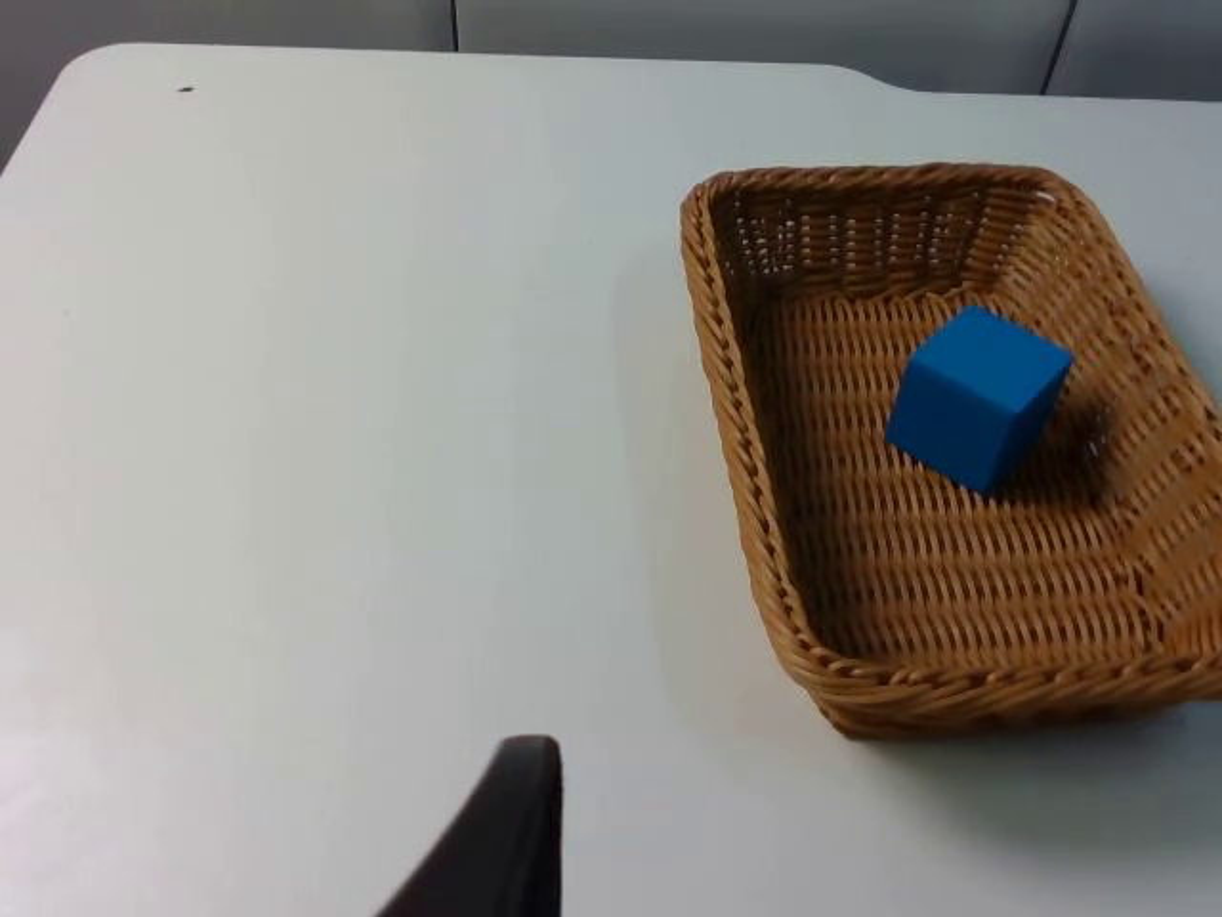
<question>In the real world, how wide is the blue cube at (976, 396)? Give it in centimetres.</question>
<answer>roughly 6.6 centimetres</answer>
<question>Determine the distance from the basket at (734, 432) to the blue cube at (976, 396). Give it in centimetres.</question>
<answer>roughly 10.2 centimetres</answer>
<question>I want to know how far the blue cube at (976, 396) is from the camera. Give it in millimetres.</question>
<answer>roughly 481 millimetres</answer>
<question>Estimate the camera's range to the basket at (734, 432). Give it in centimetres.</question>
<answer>roughly 46.6 centimetres</answer>
